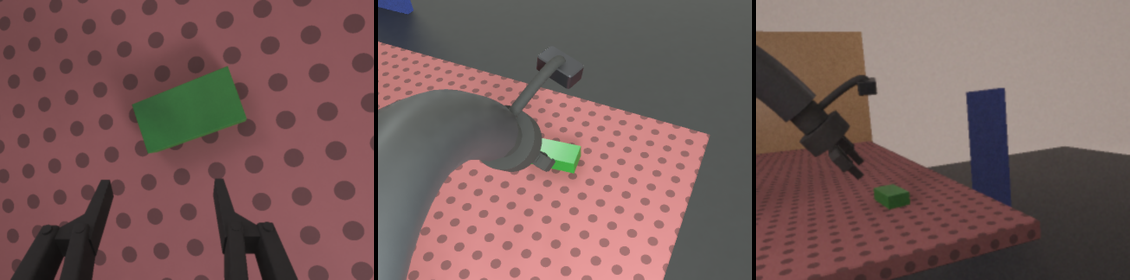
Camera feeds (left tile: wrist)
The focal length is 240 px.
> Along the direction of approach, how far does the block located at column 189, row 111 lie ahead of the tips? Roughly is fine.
Close to 6 centimetres.
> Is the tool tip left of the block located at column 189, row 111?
yes
